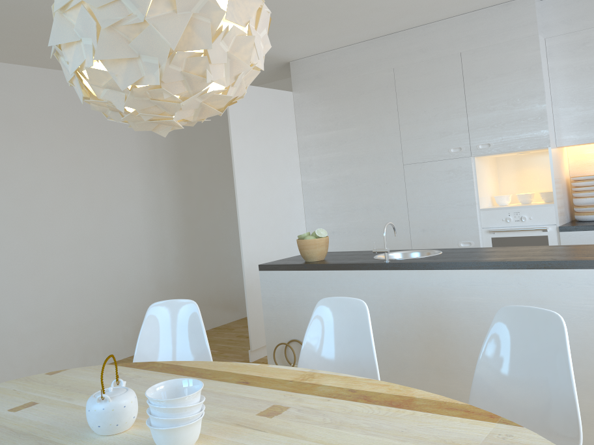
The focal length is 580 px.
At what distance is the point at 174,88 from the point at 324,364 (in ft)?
4.94

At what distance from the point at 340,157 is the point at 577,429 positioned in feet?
12.5

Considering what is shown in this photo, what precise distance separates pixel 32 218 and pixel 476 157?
3726 mm

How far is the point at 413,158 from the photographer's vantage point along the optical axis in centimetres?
495

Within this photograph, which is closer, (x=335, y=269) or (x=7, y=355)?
(x=335, y=269)

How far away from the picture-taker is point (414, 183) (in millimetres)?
4968

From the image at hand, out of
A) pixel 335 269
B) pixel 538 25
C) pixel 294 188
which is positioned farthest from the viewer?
pixel 294 188

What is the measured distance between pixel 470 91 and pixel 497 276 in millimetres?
2252

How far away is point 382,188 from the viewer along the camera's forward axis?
16.9 ft

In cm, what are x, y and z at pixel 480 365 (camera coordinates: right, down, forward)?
(66, 52, 212)

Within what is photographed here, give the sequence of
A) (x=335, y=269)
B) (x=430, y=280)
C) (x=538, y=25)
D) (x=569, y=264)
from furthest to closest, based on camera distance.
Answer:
(x=538, y=25) > (x=335, y=269) > (x=430, y=280) > (x=569, y=264)

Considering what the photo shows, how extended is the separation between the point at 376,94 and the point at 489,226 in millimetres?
1511

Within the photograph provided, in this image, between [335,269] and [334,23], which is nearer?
[335,269]

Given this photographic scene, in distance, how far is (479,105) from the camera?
458 centimetres

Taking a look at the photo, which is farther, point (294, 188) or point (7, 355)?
point (294, 188)

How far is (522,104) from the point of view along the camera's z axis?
4.39 metres

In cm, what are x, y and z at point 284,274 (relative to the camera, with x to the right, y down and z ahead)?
(-8, 32, 360)

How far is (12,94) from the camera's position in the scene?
15.5ft

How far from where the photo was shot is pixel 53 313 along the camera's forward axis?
4954 millimetres

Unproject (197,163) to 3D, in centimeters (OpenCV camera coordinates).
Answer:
(-111, -66, 641)

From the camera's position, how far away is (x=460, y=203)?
475cm

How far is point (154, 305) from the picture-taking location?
295 cm

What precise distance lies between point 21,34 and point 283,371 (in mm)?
3263
